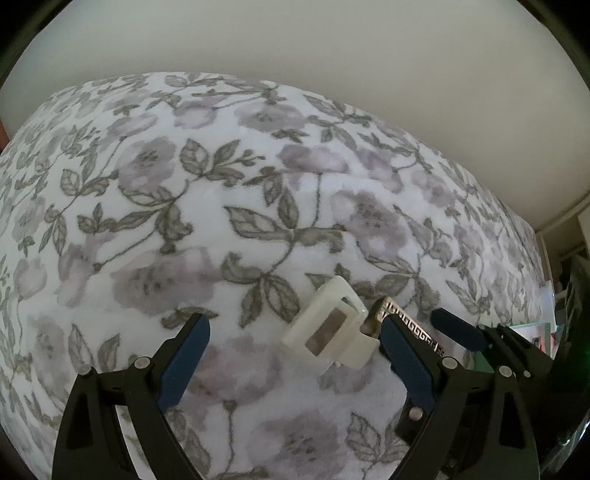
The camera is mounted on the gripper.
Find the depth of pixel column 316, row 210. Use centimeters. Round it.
18 cm

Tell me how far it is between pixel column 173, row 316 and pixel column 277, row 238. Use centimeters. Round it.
9 cm

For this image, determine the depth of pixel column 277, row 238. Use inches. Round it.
6 in

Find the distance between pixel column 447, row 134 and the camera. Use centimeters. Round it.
28 cm

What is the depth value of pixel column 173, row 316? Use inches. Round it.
5 in

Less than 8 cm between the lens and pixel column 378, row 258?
no

